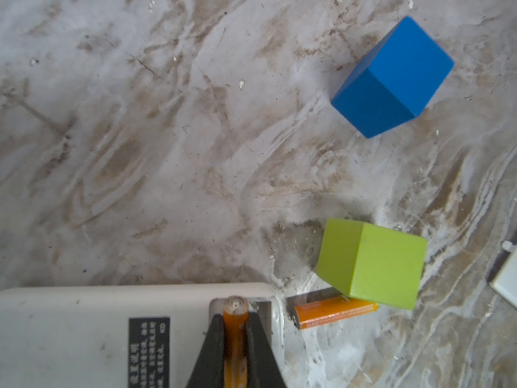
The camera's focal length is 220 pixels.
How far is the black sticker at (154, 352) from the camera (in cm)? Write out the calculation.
Real size ≈ 1.7 cm
Opposite edges: (128, 352), (169, 352)
Size in the image = 169 − 128 = 41 px
Depth = focal length × real size ÷ size in the image = 220 × 1.7 ÷ 41 = 9.1 cm
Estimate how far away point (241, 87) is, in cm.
11.6
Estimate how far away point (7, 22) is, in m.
0.11
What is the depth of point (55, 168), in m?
0.11
